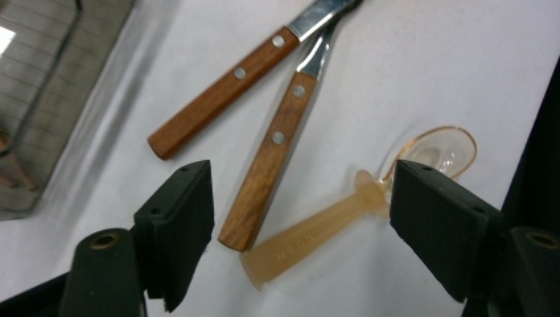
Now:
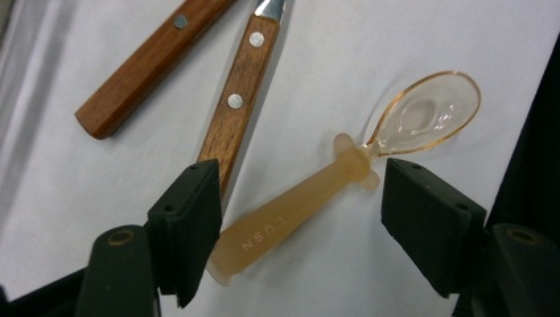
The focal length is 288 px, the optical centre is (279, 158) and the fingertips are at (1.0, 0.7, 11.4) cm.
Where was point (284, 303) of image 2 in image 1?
[307, 313]
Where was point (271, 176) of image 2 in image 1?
[302, 201]
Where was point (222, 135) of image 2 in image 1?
[265, 164]
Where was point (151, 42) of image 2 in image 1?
[215, 87]
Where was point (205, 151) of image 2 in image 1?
[250, 176]
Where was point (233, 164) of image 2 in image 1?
[271, 189]
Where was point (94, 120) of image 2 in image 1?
[162, 145]
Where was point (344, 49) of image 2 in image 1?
[366, 102]
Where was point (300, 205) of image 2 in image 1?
[325, 227]
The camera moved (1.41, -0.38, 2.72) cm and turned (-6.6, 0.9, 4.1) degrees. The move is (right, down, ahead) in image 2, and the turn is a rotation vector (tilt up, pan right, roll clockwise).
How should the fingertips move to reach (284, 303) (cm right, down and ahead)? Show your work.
Match in image 1: (307, 313)
Lens distortion: small
With the camera's turn undone = (307, 313) rotated by (6.6, -0.9, -4.1) degrees = (310, 270)
Parallax in y = 270 − 303 = -33 px
Pixels from centre = 270 − 158 = 112 px
Depth = (focal length × move down − pixels from centre × move ahead) ÷ parallax = (288 × (-0.38) − 112 × 2.72) ÷ (-33) = (-109.44 − 304.64) ÷ (-33) = -414.08 ÷ (-33) = 12.5 cm
Right of the camera = (x − centre x) × depth ÷ focal length = (284 − 279) × 12.5 ÷ 288 = 0.2 cm
Down from the camera = (y − centre y) × depth ÷ focal length = (303 − 158) × 12.5 ÷ 288 = 6.3 cm
Offset = (right, down, depth) − fingertips = (0.2, 6.3, 12.5) − (1.0, 0.7, 11.4) = (-0.8, 5.6, 1.1) cm
If I closed now, would that point be between the fingertips? no
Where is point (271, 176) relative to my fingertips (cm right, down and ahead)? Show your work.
Match in image 1: (302, 201)
Lens distortion: small
With the camera's turn undone = (302, 201) rotated by (6.6, -0.9, -4.1) degrees = (299, 166)
Parallax in x = 299 − 271 = 28 px
Pixels from centre = 299 − 279 = 20 px
Depth = (focal length × move right − pixels from centre × move ahead) ÷ parallax = (288 × 1.41 − 20 × 2.72) ÷ 28 = (406.08 − 54.4) ÷ 28 = 351.68 ÷ 28 = 12.6 cm
Right of the camera = (x − centre x) × depth ÷ focal length = (271 − 279) × 12.6 ÷ 288 = -0.3 cm
Down from the camera = (y − centre y) × depth ÷ focal length = (176 − 158) × 12.6 ÷ 288 = 0.8 cm
Offset = (right, down, depth) − fingertips = (-0.3, 0.8, 12.6) − (1.0, 0.7, 11.4) = (-1.3, 0.1, 1.2) cm
If I closed now, would that point be between the fingertips? maybe
